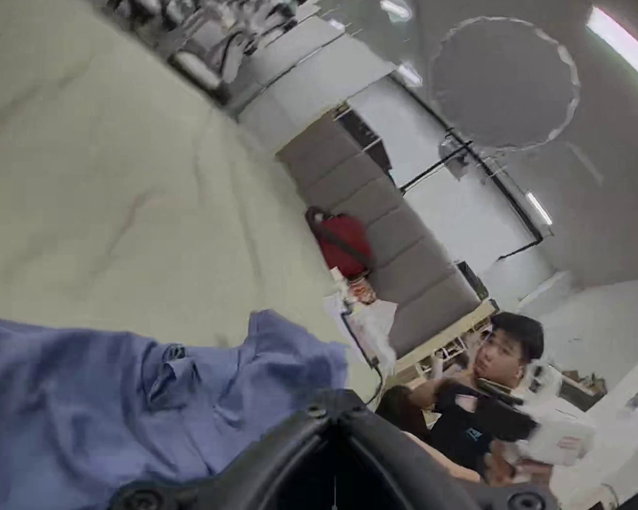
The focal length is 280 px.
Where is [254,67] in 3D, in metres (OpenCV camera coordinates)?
(-0.929, -2.618, 3.225)

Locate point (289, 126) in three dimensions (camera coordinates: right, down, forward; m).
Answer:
(-0.332, -1.394, 2.782)

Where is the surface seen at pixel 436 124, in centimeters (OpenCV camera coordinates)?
(303.1, -350.6, 631.5)

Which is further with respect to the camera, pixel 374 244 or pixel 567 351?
pixel 567 351

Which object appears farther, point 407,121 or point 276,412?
point 407,121

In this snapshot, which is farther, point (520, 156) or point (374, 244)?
point (520, 156)

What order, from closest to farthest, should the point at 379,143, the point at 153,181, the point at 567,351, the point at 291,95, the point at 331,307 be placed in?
1. the point at 153,181
2. the point at 331,307
3. the point at 291,95
4. the point at 379,143
5. the point at 567,351

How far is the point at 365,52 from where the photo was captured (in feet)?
8.46

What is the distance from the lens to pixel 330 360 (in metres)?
0.27

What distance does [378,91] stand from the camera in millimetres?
7022

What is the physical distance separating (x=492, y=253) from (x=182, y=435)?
724.7 centimetres

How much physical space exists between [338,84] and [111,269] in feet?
10.04

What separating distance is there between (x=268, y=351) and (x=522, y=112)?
153.6cm

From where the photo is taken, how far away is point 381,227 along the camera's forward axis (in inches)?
40.18

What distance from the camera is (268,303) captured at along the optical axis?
445 millimetres

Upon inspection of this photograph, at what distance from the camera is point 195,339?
0.865 feet

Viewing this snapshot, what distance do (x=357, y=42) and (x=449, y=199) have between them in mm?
4808

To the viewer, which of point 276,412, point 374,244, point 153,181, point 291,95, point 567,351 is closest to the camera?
point 276,412

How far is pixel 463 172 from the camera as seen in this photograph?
6.23 metres

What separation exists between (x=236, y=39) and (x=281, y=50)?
1549 mm

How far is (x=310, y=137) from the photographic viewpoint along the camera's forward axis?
1.27 m

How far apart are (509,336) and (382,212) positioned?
64.8 centimetres

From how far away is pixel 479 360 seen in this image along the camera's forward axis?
30.50 inches
